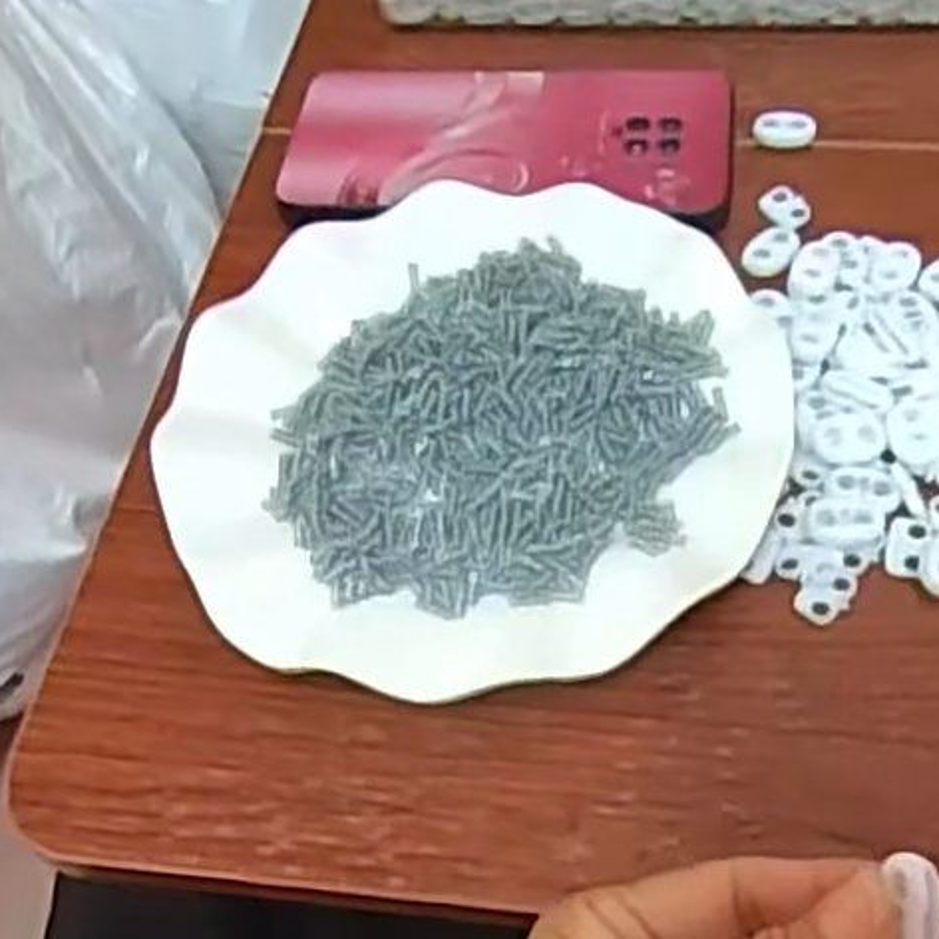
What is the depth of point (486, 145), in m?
0.472
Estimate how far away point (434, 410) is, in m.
0.385
